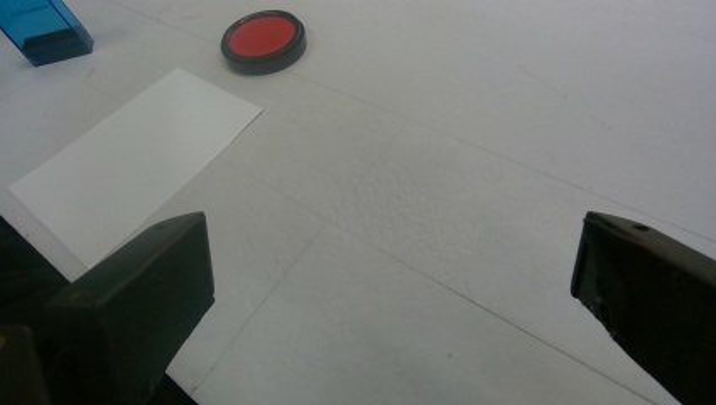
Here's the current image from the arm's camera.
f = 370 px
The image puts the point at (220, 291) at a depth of 19.3 cm.
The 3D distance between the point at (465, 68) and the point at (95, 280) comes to 26.9 cm.
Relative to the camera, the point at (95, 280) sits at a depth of 6.3 cm.
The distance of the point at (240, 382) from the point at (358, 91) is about 19.9 cm.
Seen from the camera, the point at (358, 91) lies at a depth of 26.7 cm.
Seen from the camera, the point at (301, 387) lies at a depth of 16.6 cm.
